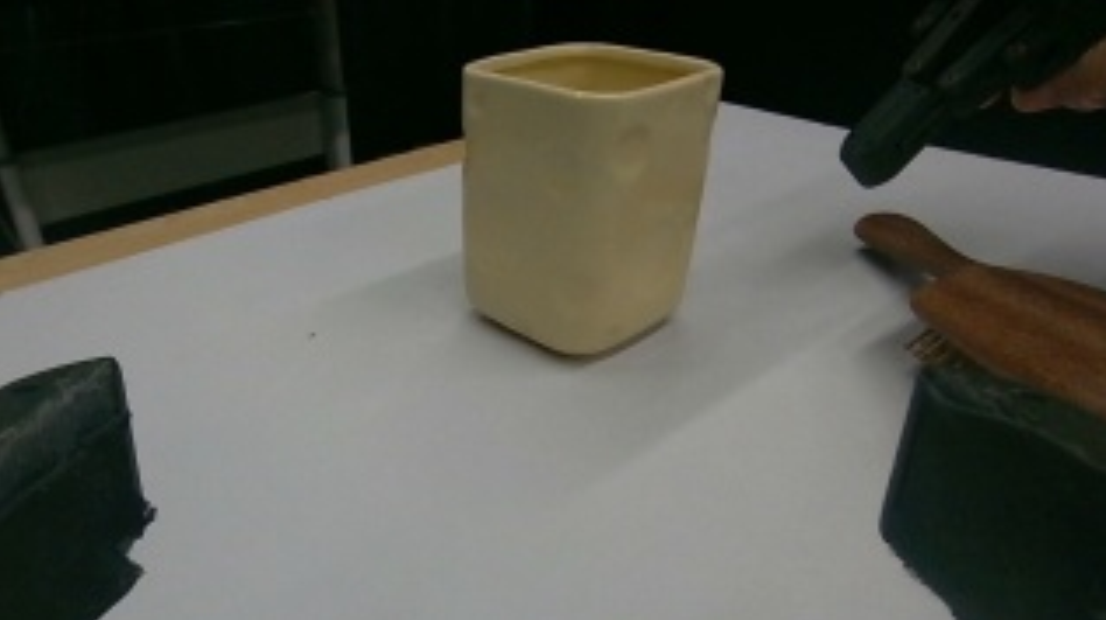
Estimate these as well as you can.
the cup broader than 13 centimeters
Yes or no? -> No
